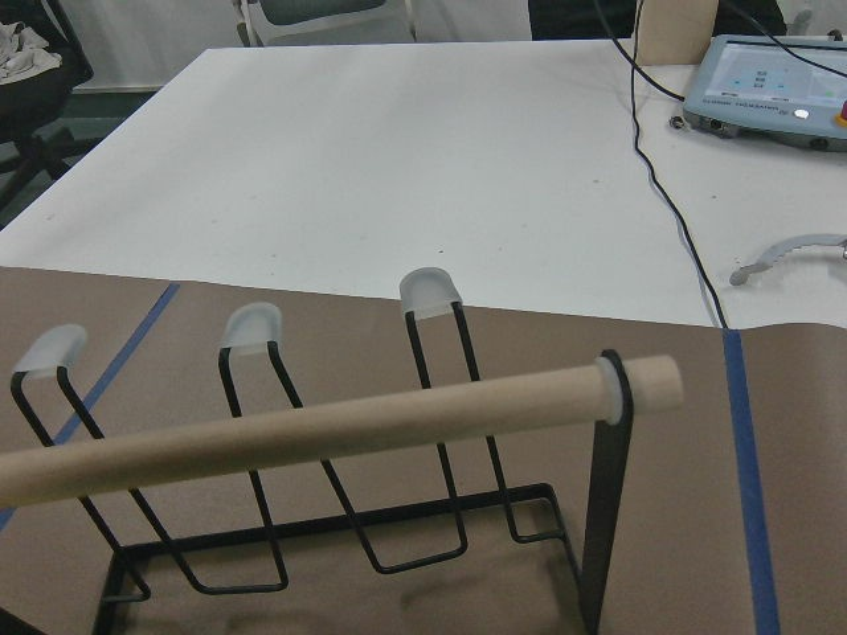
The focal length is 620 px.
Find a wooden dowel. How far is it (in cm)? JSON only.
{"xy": [575, 396], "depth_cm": 15.1}
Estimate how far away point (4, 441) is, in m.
0.393
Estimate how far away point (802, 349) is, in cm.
36.4
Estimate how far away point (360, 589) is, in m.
0.299
